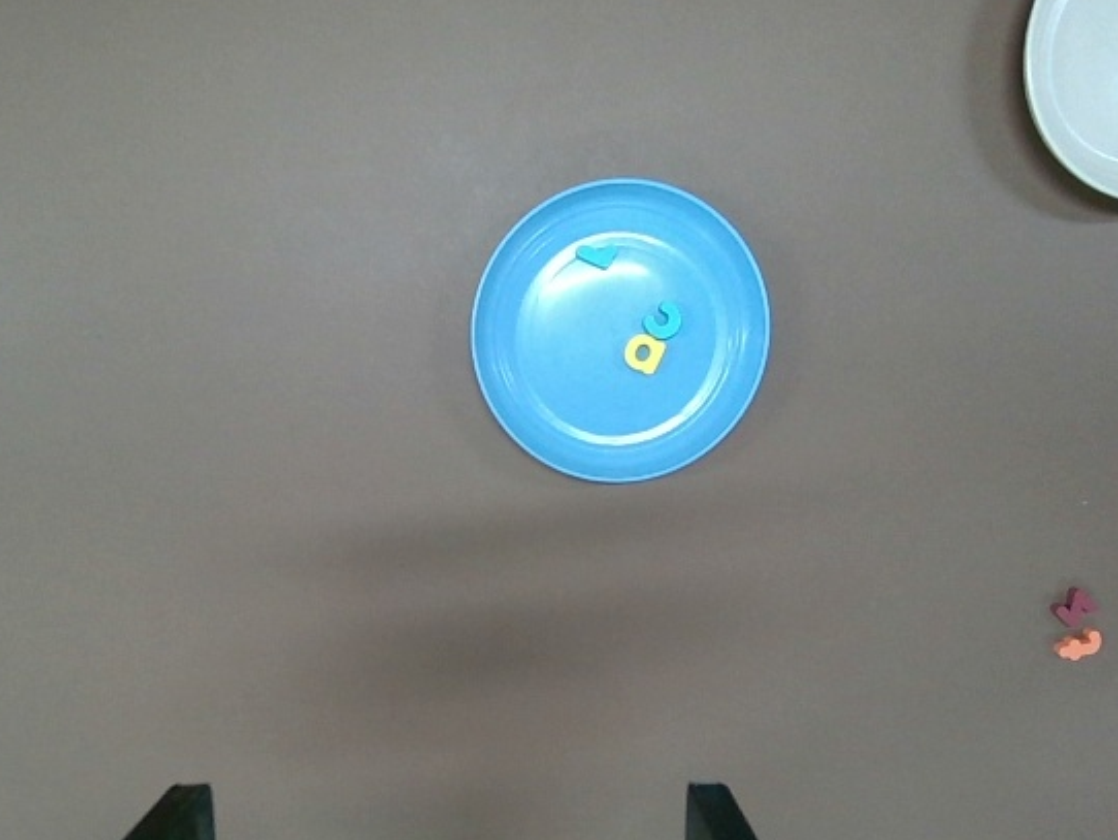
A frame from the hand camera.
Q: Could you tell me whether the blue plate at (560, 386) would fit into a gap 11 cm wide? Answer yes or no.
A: no
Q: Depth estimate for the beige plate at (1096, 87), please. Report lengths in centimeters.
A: 50.9 cm
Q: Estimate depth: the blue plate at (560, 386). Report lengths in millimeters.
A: 551 mm
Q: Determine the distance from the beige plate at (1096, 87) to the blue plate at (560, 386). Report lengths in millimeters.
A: 391 mm
